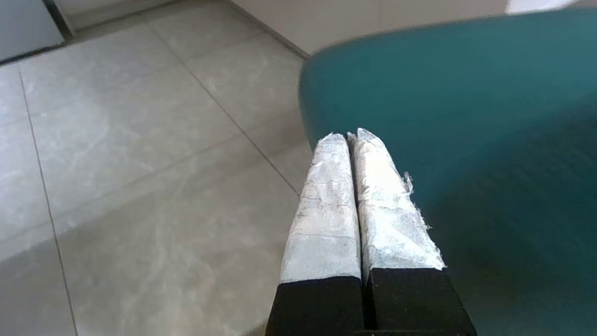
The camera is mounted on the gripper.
**What's the depth of the point at <244, 133> in this frame? (in m)**
The point at <244, 133> sits about 1.29 meters away.

**Tell me if the point at <118, 97> is farther away than the point at <162, 256>. Write 1 for yes and 0 for no.**
1

**I'm wondering how far the point at <279, 190> is from the point at <118, 97>. (in m)**
Roughly 0.81 meters in a straight line.

